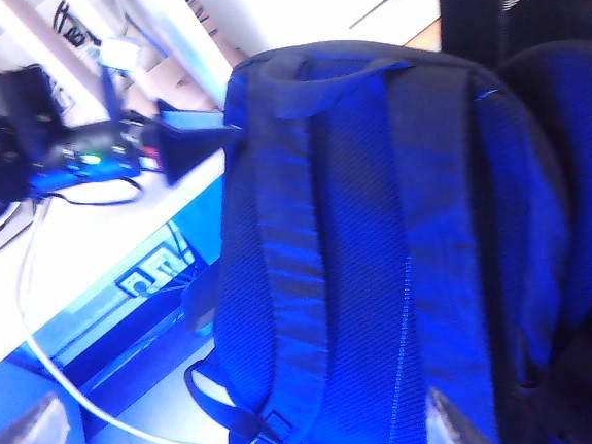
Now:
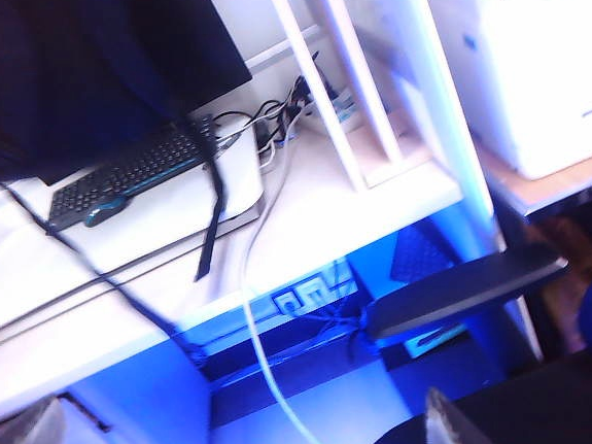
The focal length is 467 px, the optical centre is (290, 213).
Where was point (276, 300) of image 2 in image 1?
[122, 285]
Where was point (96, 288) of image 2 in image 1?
out of view
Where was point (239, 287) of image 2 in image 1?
[18, 318]
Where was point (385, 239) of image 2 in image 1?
[210, 197]
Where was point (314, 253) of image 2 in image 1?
[102, 251]
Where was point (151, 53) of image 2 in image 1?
out of view
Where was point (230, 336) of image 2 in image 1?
[82, 337]
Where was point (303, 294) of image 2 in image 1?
[150, 270]
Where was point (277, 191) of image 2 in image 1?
hidden
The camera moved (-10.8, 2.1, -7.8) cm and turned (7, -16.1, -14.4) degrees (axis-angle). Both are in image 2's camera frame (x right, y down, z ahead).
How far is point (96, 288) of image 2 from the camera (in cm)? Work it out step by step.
Match in image 1: out of view, so can't triangulate
Depth ≈ 83.6 cm
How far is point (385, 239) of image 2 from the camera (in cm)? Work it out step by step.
Match in image 1: (210, 197)
Lens distortion: small
Without the rotation = (210, 197) rotated by (-7, 16.1, 14.4) degrees = (340, 251)
Parallax in x = 340 - 385 = -45 px
Pixels from centre = 340 - 290 = 50 px
Depth = (focal length · move right - pixels from centre · move ahead) / parallax = (467 · (-10.8) - 50 · (-7.8)) / (-45) = (-5043.6 - (-390)) / (-45) = -4653.6 / (-45) = 103.4 cm
